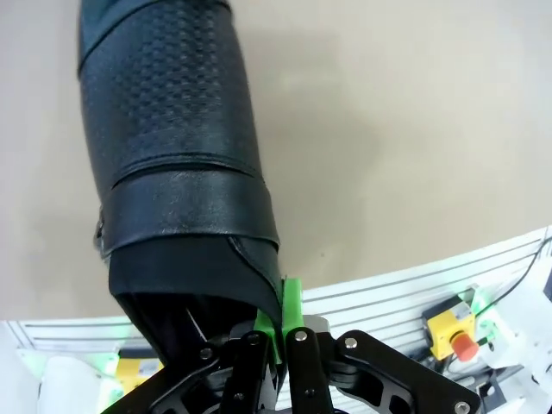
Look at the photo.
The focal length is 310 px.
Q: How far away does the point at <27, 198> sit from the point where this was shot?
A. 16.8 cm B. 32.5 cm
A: A
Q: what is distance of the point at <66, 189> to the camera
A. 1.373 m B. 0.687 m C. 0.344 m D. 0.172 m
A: D
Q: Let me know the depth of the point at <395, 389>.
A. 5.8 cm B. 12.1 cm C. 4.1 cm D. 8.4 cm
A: D
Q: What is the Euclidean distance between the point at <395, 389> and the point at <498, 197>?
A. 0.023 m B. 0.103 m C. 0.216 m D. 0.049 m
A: C
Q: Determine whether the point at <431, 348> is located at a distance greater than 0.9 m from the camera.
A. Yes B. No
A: B
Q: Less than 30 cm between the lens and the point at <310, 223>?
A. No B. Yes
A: B
